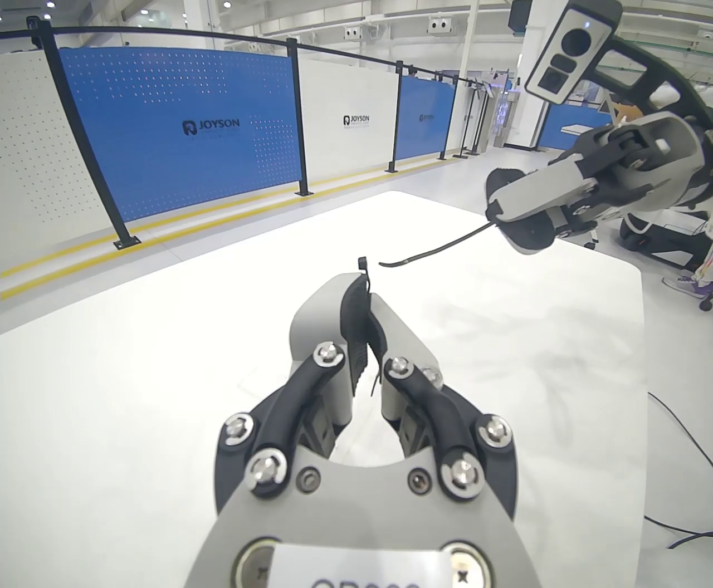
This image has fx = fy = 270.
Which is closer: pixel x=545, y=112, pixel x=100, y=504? pixel x=100, y=504
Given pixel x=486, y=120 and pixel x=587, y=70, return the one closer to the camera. pixel x=587, y=70
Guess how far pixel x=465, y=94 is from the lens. 363 centimetres
